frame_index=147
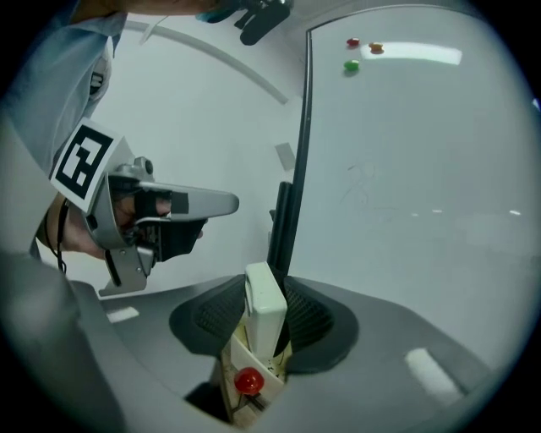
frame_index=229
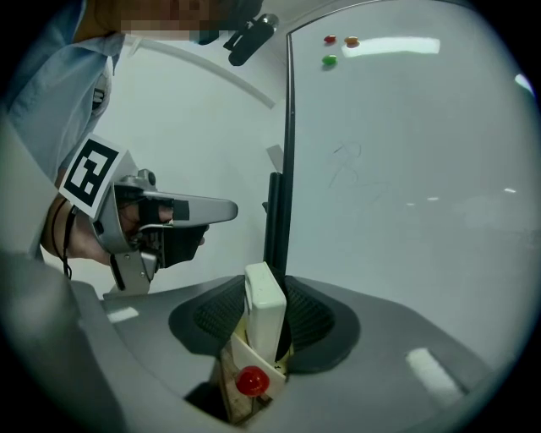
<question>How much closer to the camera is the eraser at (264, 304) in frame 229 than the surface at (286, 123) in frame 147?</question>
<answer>86.7cm</answer>
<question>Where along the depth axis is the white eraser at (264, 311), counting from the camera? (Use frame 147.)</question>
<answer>Roughly 8.4cm</answer>
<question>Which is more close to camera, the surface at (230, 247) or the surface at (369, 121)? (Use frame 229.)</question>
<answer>The surface at (369, 121)</answer>
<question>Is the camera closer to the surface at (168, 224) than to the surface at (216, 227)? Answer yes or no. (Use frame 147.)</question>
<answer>Yes</answer>
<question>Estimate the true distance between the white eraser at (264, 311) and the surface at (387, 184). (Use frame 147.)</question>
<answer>Roughly 17.4cm</answer>
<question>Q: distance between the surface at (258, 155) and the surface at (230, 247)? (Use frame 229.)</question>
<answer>Roughly 71.7cm</answer>
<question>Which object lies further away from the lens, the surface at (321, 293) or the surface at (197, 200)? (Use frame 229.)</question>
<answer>The surface at (197, 200)</answer>
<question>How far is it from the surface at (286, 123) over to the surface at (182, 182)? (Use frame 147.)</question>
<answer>Roughly 93.8cm</answer>
